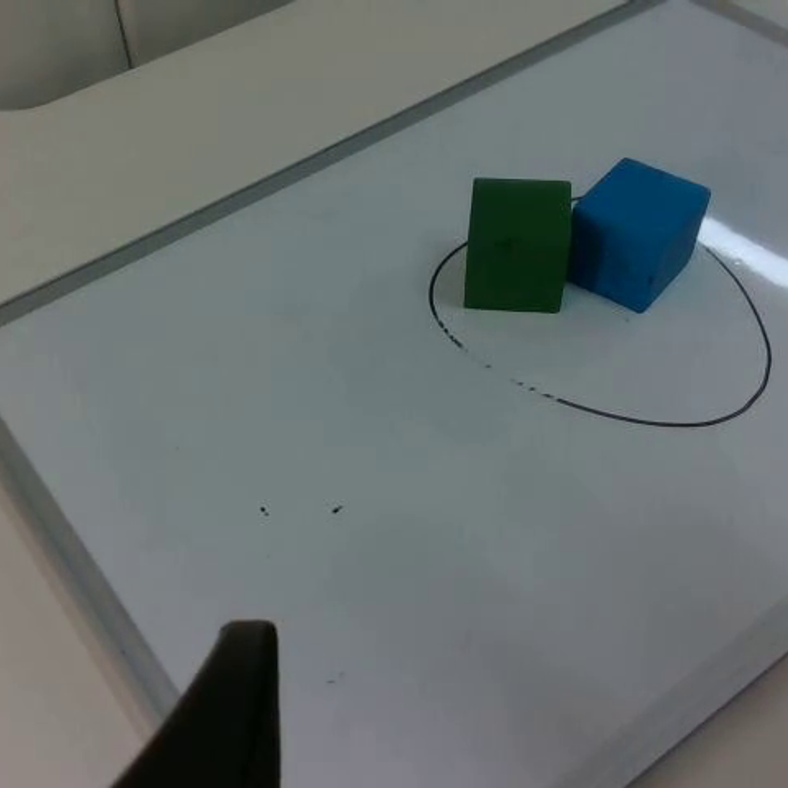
From the viewpoint of someone looking back toward the camera, is the green cube @ (517,253) right of the blue cube @ (637,220)?

Yes.

Suppose the blue cube @ (637,220) is moved to where the green cube @ (517,253) now sits. Which way does it go in the image, right or left?

Left.

